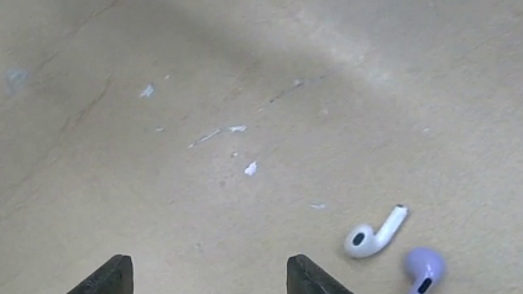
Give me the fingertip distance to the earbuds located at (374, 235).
Around 4.0 inches.
